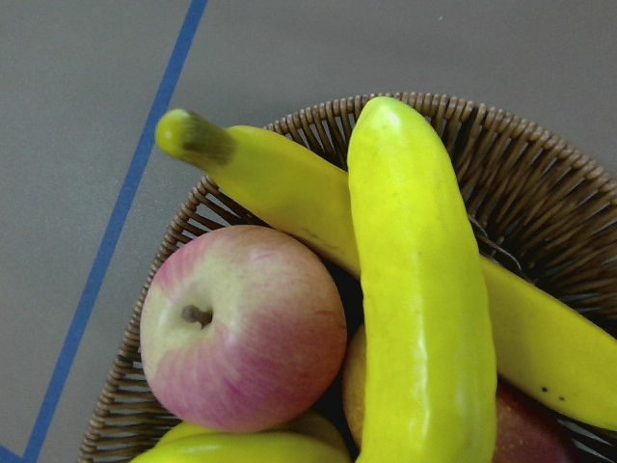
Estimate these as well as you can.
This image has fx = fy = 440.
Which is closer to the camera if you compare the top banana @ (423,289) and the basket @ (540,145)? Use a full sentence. In this photo, of the top banana @ (423,289) and the basket @ (540,145), the one closer to the camera is the top banana.
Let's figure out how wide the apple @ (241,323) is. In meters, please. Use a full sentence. Width-wise, the apple @ (241,323) comes in at 0.083 m.
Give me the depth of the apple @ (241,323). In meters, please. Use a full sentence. The estimated depth of the apple @ (241,323) from the camera is 0.156 m.
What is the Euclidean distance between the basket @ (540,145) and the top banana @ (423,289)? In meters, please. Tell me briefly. Straight-line distance, the basket @ (540,145) to the top banana @ (423,289): 0.087 m.
